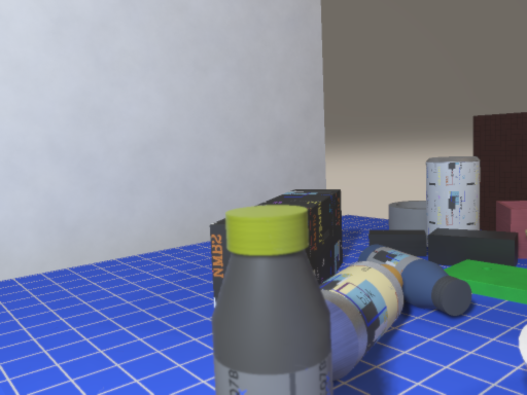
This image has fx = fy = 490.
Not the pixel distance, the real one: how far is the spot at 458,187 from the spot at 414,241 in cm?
9
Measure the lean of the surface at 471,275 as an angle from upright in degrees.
89
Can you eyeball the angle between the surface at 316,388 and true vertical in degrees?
0
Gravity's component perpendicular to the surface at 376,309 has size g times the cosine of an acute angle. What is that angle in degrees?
68
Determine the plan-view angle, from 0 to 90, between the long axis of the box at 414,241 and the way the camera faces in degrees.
76
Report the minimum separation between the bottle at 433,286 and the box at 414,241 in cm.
11
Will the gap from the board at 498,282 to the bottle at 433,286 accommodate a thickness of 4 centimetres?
Nope
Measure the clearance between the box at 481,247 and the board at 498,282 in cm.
1
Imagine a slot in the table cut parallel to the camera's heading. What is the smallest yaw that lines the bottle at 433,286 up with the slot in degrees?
19
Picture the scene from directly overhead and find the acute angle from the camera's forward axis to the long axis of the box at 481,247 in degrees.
58
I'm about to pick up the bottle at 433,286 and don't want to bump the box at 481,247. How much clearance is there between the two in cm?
9
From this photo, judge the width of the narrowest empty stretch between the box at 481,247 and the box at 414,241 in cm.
1
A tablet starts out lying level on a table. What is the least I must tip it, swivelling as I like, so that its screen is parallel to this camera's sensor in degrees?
83
